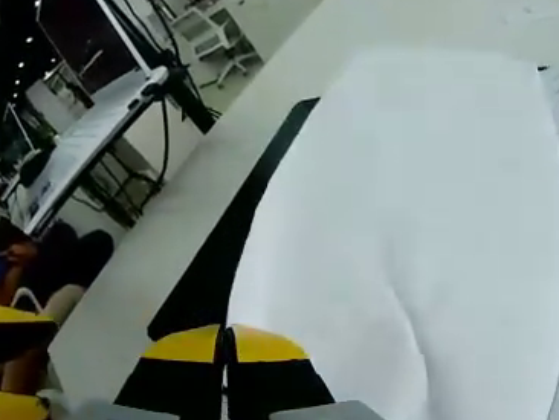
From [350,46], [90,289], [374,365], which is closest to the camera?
[374,365]

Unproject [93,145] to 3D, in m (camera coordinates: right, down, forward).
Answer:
(-0.212, -0.073, 0.323)

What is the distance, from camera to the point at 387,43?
38.5 cm

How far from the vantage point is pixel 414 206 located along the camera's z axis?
0.655 feet

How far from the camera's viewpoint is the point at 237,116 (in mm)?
478

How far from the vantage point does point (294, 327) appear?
18.3 centimetres

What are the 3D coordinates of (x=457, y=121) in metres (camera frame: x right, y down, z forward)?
(0.142, -0.065, 0.219)

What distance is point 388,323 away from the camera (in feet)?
0.534

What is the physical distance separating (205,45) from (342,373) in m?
3.225

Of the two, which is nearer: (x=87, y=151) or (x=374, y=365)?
(x=374, y=365)

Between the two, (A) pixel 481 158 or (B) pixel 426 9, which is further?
(B) pixel 426 9

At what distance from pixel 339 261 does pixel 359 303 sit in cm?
3.4

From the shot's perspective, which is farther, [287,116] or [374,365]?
[287,116]

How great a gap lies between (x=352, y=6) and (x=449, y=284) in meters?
0.629

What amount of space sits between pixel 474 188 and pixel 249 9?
2.671m

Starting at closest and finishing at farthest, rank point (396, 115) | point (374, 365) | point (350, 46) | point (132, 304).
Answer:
point (374, 365)
point (396, 115)
point (132, 304)
point (350, 46)

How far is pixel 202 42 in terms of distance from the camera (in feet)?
9.117

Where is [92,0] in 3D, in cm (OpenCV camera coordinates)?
(-21.0, -24.9, 27.3)

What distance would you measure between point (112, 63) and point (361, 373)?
0.455m

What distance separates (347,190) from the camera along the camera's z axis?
0.244 meters

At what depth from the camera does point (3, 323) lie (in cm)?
9.8

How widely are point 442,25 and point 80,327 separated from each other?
1.978ft

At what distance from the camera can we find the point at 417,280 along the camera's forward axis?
0.169m
